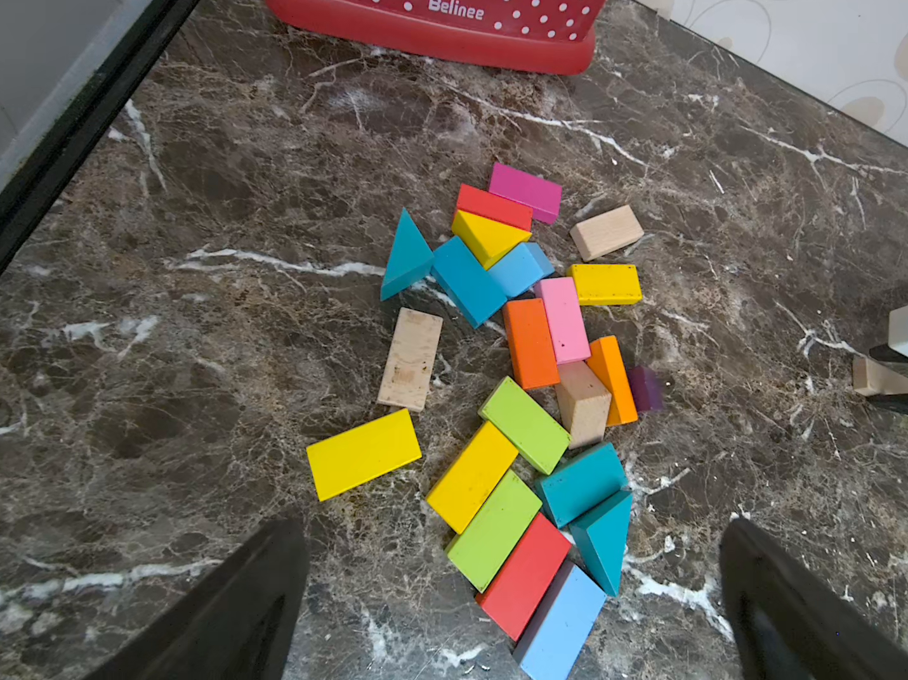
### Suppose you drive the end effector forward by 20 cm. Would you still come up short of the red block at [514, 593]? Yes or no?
No.

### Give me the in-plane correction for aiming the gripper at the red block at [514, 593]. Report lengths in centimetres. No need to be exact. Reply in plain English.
The alignment correction needed for the red block at [514, 593] in the end effector's frame is 0 cm right and 17 cm down.

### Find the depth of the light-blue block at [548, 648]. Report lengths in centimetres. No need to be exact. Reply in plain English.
The range from the camera to the light-blue block at [548, 648] is 25 cm.

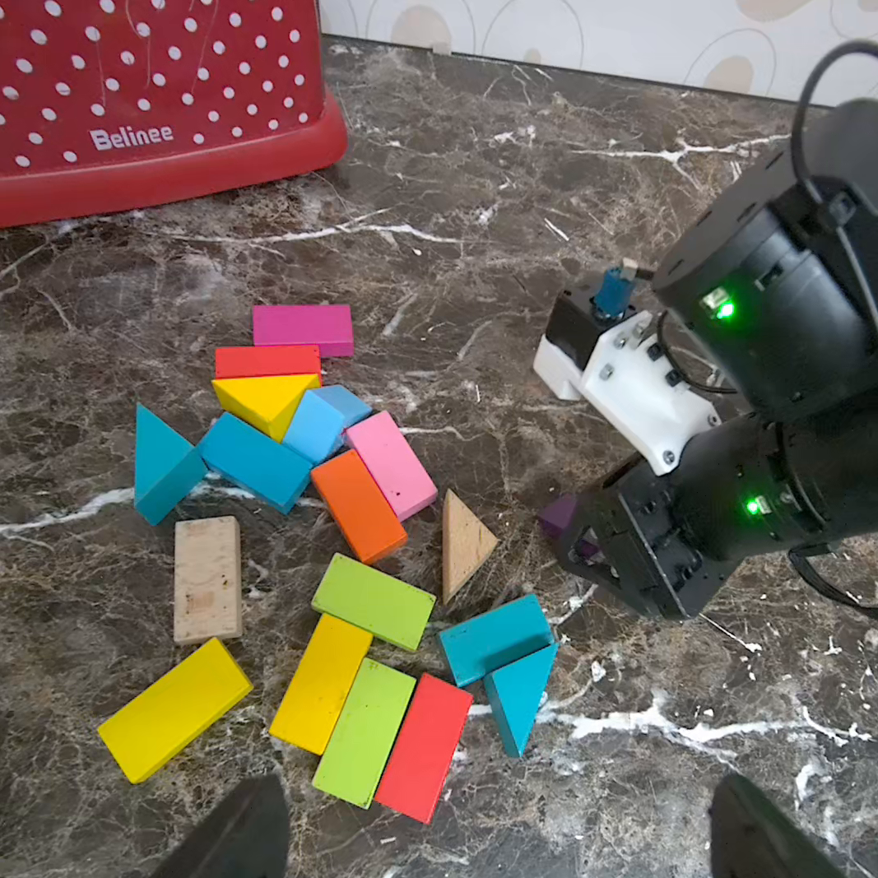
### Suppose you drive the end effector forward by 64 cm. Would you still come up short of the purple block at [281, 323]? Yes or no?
No.

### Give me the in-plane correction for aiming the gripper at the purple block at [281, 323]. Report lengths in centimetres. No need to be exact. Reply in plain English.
The alignment correction needed for the purple block at [281, 323] in the end effector's frame is 13 cm left and 2 cm up.

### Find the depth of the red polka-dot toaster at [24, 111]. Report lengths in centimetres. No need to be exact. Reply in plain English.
The range from the camera to the red polka-dot toaster at [24, 111] is 30 cm.

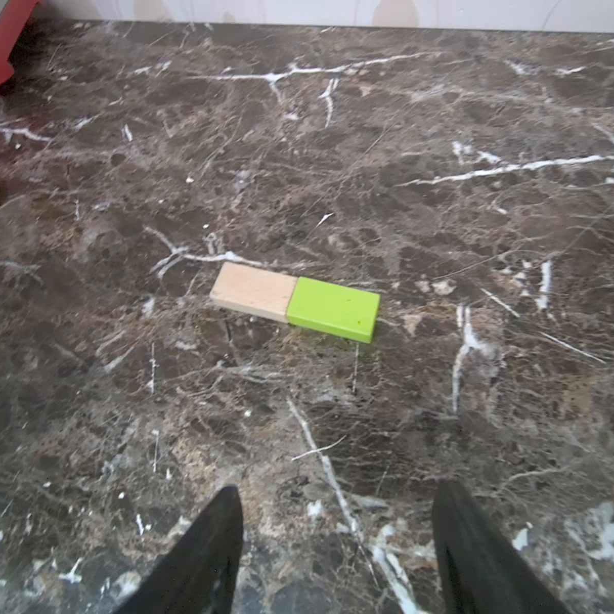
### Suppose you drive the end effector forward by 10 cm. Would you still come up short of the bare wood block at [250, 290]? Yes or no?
Yes.

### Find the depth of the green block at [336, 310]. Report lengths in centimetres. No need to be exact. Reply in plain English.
The range from the camera to the green block at [336, 310] is 23 cm.

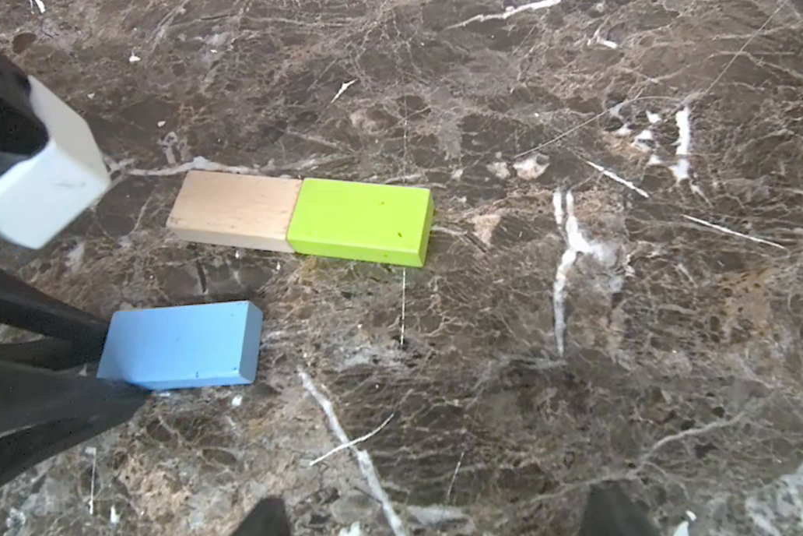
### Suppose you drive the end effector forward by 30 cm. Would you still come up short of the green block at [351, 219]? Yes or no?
No.

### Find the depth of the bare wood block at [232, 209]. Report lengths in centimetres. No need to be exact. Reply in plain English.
The range from the camera to the bare wood block at [232, 209] is 24 cm.

